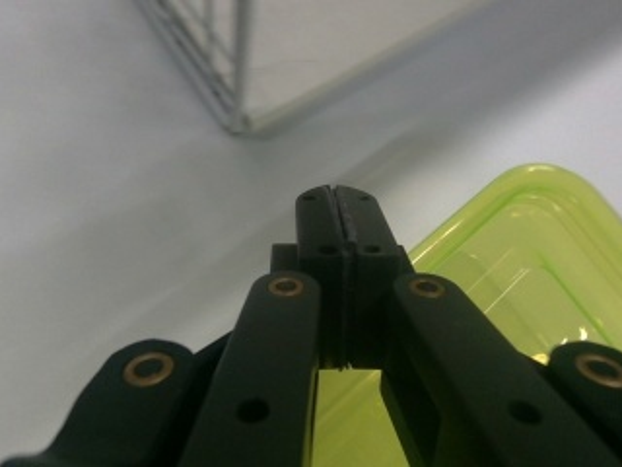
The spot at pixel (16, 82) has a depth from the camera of 5.5 in.
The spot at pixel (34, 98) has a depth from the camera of 5.5 in.
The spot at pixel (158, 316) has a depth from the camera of 5.3 in.
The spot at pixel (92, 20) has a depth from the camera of 5.9 in.
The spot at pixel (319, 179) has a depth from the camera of 6.1 in.
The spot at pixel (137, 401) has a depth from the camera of 2.1 in.
